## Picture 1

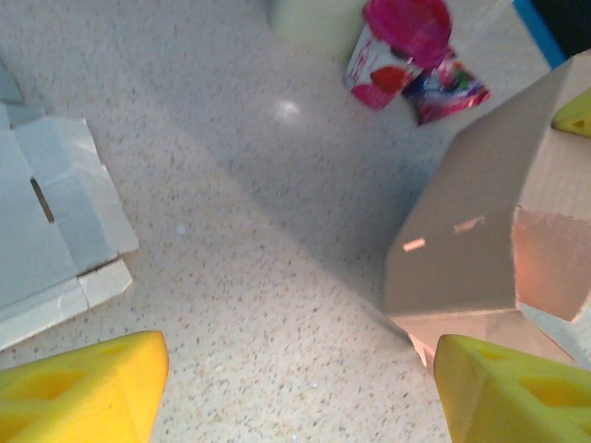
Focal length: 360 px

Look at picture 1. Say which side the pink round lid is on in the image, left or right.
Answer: right
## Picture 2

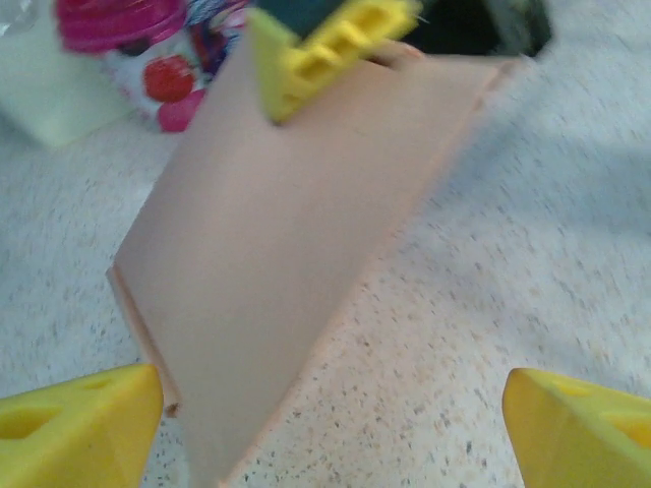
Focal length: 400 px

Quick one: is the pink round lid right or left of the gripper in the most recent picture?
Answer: left
